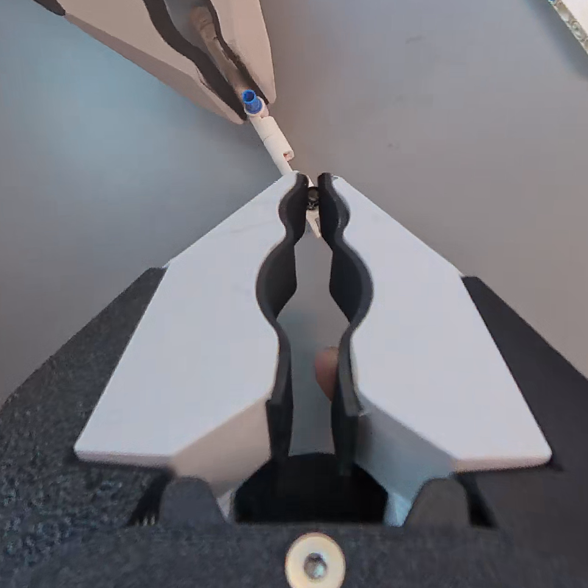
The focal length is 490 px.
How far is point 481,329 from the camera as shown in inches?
3.26

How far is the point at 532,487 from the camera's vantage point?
0.063 metres

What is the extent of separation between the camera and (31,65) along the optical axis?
0.222 meters

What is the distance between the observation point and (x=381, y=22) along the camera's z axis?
167 mm

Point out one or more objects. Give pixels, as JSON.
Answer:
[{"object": "small black pin", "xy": [311, 195]}]

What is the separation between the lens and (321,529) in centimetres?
5.7

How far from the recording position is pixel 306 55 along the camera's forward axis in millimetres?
176
